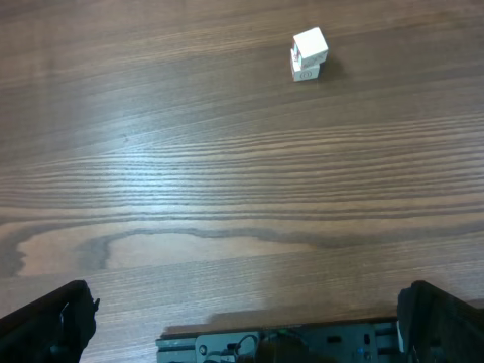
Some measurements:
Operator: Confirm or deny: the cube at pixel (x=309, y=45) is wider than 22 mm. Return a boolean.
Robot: true
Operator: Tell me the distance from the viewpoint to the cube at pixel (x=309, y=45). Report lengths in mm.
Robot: 361 mm
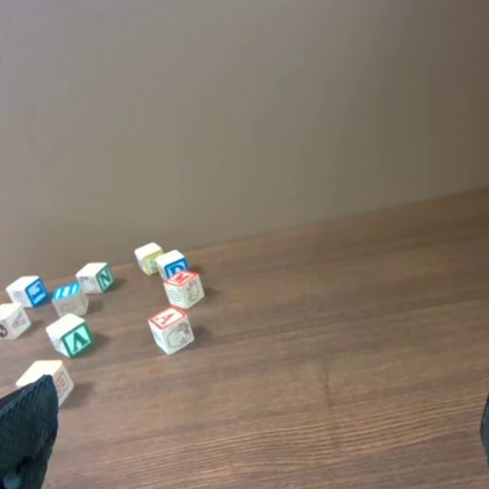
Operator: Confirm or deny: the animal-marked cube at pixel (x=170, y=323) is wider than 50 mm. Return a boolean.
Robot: false
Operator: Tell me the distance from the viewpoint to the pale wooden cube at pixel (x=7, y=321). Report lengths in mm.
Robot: 499 mm
